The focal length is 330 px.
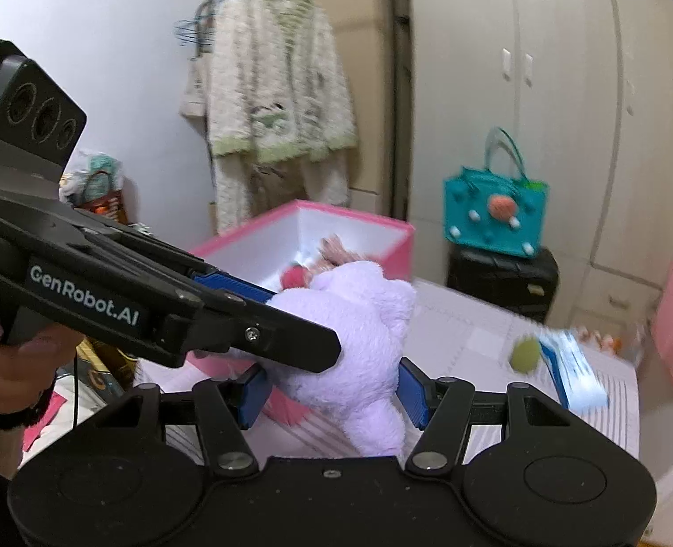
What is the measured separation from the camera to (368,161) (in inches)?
51.65

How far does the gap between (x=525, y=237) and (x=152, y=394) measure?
38.34 inches

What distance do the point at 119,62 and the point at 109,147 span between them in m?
0.39

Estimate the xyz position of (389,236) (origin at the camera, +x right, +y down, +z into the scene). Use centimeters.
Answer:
(7.6, -5.4, 47.1)

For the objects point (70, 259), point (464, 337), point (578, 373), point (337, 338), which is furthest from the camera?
point (464, 337)

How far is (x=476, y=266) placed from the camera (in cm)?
91.5

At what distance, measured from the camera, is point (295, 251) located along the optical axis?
1.864 ft

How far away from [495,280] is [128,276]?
978 mm

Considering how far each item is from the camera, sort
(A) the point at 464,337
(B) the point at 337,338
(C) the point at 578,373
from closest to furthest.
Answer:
1. (B) the point at 337,338
2. (C) the point at 578,373
3. (A) the point at 464,337

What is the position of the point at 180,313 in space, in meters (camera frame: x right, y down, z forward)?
(-0.041, 0.010, 0.080)

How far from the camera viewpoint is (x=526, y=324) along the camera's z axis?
428mm

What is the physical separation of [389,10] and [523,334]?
1.30 m

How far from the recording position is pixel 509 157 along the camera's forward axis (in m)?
0.92

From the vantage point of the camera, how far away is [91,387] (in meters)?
0.67

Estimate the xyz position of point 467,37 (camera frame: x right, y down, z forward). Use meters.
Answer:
(0.419, -0.765, 0.799)

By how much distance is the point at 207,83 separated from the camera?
3.727 ft

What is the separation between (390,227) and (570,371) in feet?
1.03

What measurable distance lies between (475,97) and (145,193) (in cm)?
140.3

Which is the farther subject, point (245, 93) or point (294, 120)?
point (294, 120)

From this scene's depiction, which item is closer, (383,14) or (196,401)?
(196,401)

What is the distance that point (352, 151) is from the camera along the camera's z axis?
1.33 m

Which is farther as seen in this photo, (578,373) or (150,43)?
(150,43)

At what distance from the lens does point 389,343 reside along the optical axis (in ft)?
0.45
